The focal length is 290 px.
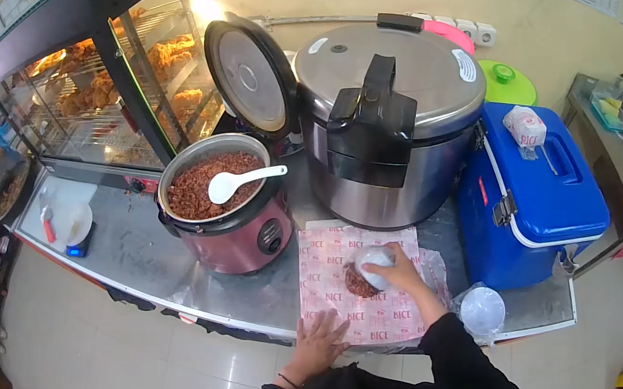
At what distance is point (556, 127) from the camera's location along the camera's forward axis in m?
0.41

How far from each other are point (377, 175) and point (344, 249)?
20.1 cm

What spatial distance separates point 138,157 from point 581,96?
1.72 m

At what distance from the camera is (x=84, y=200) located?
76.8 centimetres

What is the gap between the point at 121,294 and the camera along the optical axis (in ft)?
4.09

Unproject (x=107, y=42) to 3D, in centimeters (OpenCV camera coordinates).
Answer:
(-34.4, -24.4, 34.5)

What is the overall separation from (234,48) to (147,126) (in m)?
0.24

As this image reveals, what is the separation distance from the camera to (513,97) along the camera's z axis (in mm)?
563

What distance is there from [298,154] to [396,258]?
0.41m

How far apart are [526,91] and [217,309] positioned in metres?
0.90

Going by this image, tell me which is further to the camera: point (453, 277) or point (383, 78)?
point (453, 277)

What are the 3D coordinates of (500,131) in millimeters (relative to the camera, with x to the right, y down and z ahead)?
(345, -111, 440)

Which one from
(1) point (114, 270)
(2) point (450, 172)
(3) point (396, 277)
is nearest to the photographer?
(3) point (396, 277)

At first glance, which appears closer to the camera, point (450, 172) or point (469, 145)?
point (469, 145)

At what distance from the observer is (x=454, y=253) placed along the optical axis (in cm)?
60.5

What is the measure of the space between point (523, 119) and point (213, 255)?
672 millimetres

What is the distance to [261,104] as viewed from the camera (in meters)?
0.55

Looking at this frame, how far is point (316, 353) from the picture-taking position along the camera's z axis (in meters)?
0.46

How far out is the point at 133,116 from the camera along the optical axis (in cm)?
48.7

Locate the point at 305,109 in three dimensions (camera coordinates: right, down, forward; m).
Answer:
(-0.011, -0.146, 0.486)

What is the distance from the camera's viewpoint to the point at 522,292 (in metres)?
0.49

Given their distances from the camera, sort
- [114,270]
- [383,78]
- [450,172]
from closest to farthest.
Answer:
[383,78]
[450,172]
[114,270]

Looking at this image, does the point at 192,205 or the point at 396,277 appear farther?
the point at 192,205
